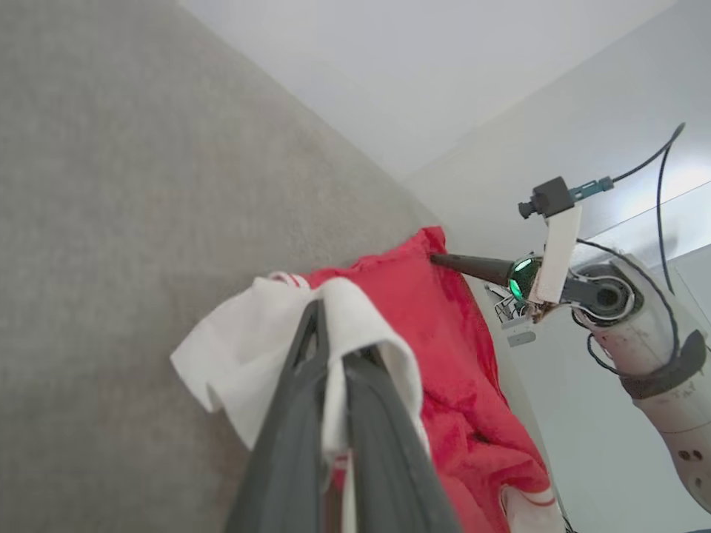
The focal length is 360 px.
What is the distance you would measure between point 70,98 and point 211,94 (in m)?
0.10

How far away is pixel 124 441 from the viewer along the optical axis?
118mm

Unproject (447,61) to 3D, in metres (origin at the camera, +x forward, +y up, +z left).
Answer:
(0.552, 0.314, -0.141)

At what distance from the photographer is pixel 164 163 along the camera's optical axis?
7.12 inches

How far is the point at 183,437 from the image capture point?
0.13m

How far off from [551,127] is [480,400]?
0.63 meters

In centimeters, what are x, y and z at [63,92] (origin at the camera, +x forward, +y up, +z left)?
(15.5, 8.2, 13.6)

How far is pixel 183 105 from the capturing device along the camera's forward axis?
0.21 metres

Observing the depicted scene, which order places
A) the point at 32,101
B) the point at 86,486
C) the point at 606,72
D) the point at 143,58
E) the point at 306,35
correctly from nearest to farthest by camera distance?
the point at 86,486 < the point at 32,101 < the point at 143,58 < the point at 306,35 < the point at 606,72

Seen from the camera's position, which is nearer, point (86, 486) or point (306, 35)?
point (86, 486)

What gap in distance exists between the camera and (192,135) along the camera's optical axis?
207 mm

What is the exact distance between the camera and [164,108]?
7.93 inches

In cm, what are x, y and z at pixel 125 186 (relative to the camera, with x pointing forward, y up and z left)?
(15.8, 3.6, 10.5)

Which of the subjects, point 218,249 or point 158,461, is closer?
point 158,461

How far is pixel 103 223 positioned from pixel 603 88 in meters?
0.82

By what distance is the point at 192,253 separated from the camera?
0.17 meters

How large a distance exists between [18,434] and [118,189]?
10.2 cm

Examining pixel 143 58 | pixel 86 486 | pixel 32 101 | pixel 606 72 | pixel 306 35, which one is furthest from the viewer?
pixel 606 72

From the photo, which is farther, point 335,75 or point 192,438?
point 335,75

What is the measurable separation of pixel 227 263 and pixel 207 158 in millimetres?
70

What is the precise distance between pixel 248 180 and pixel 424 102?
0.48 meters

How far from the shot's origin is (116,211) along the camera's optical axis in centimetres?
15.0

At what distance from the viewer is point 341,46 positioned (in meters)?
0.49
